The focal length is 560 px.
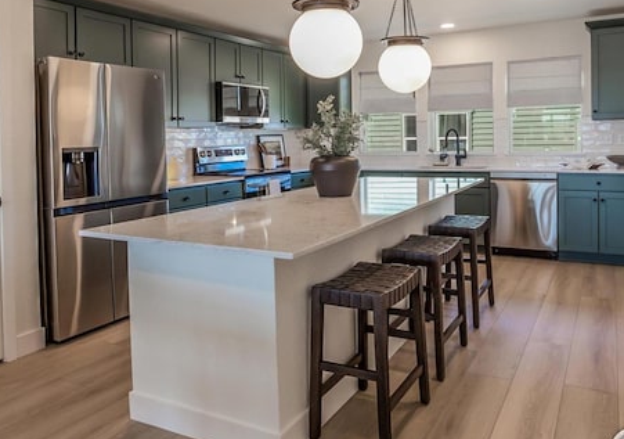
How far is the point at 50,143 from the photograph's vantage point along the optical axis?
136 inches

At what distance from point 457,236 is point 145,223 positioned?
6.94ft

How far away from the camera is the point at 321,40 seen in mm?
2642

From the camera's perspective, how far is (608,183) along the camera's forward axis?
514cm

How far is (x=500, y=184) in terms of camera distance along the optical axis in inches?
226

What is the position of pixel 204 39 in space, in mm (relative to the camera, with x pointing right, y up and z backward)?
(-1001, 1676, -5236)

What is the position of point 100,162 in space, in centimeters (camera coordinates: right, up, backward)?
(-139, 38, -376)

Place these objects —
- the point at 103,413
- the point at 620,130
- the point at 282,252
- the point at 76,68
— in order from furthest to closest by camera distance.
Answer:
1. the point at 620,130
2. the point at 76,68
3. the point at 103,413
4. the point at 282,252

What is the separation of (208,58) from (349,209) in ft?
10.3

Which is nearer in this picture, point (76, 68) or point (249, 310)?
point (249, 310)

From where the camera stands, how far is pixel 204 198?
489 centimetres

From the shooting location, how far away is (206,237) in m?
2.11

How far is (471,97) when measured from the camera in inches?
246

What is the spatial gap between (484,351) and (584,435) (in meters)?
0.98

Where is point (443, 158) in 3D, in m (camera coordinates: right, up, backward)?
(1.52, 0.70, -6.40)

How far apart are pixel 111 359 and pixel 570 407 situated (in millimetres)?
2463

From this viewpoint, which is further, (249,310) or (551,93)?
(551,93)

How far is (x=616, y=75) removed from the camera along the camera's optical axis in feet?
17.0

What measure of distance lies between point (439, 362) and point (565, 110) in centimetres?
408

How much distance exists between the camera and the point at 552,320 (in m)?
3.71

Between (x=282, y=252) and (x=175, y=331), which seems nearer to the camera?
(x=282, y=252)

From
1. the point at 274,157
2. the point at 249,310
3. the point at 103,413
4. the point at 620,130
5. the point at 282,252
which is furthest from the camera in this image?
the point at 274,157

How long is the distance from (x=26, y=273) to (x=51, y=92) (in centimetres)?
110
